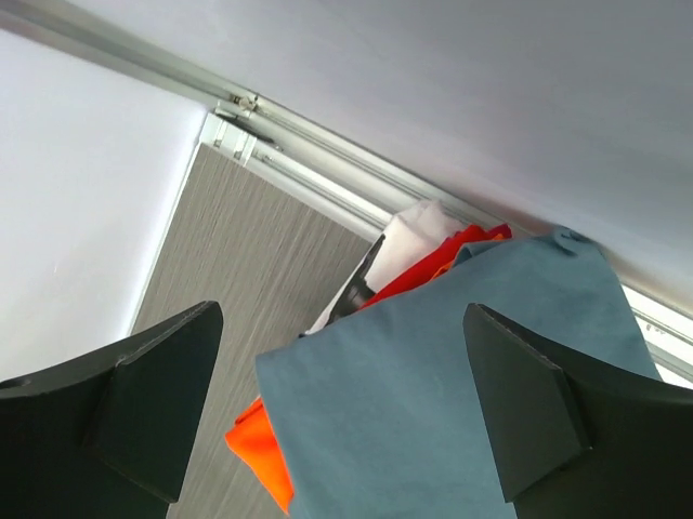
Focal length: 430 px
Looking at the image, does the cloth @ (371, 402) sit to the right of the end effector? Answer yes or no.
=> yes
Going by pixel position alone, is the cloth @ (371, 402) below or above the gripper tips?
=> below
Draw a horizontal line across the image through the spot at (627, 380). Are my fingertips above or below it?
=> above
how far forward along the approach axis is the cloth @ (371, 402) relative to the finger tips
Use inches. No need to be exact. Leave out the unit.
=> 1
